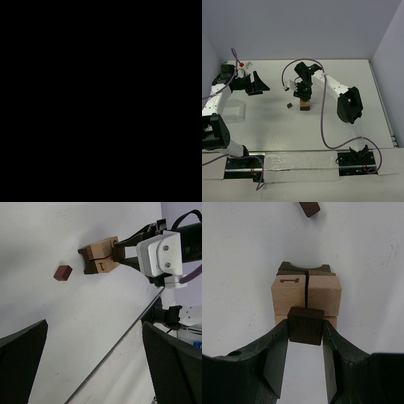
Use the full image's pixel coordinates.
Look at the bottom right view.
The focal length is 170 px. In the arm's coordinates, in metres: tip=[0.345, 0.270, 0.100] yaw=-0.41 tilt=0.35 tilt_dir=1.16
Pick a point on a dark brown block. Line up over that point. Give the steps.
Dark brown block: at (306, 326)
Spot straight below the gripper: (305, 322)
Gap right in the picture ≈ 0.002 m
Gap up in the picture ≈ 0.004 m
Picture right, in the arm's axes = (cos(yaw), sin(yaw)) = (cos(-0.41), sin(-0.41)) = (0.917, -0.399)
Picture up, in the arm's axes = (-sin(yaw), cos(yaw)) = (0.399, 0.917)
Move = gap right × picture right + gap up × picture up = 0.002 × (0.917, -0.399) + 0.004 × (0.399, 0.917) = (0.003, 0.003) m
Target = tip + move = (0.345, 0.270) + (0.003, 0.003) = (0.348, 0.273) m
Distance to move = √(0.003² + 0.003²) = 0.004 m
Lined up before moving (within 0.02 m)? 0.004 < 0.02, so yes
